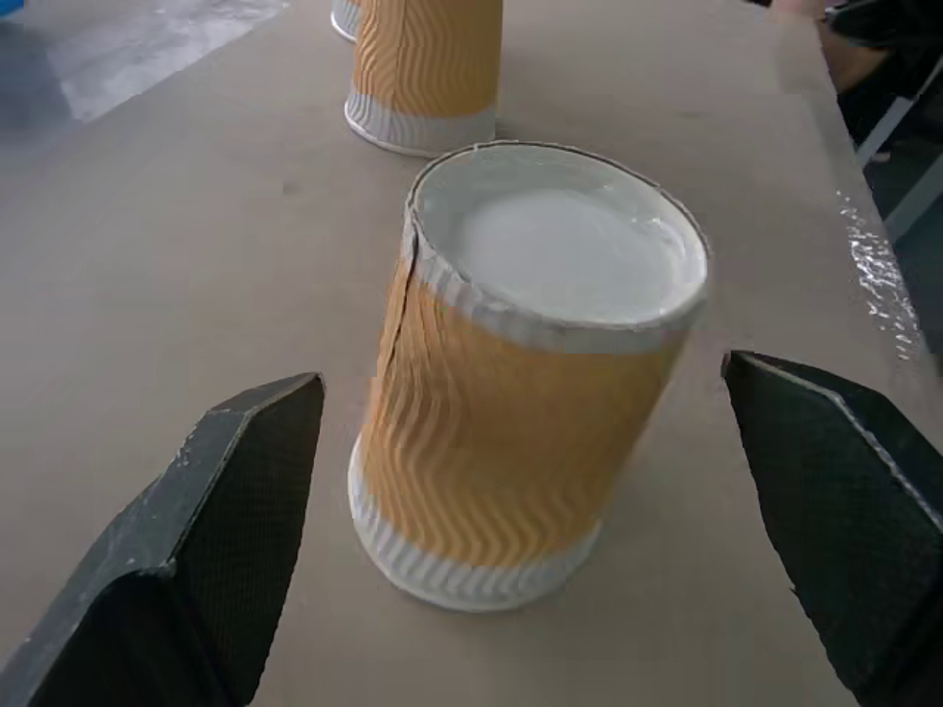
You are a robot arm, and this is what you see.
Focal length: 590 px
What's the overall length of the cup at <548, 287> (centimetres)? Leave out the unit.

10.2

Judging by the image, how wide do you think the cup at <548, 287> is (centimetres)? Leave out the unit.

5.4

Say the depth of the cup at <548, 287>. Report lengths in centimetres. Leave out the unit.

9.4

